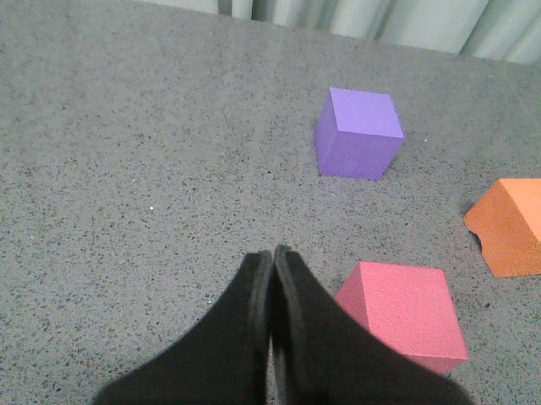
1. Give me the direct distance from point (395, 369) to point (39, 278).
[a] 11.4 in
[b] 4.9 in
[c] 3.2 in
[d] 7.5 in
a
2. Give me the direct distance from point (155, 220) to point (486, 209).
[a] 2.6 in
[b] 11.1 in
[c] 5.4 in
b
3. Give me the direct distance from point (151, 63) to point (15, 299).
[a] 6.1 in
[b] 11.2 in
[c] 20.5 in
b
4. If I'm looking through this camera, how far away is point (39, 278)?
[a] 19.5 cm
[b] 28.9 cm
b
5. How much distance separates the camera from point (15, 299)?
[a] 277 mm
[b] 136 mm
a
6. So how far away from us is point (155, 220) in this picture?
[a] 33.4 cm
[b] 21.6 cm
a
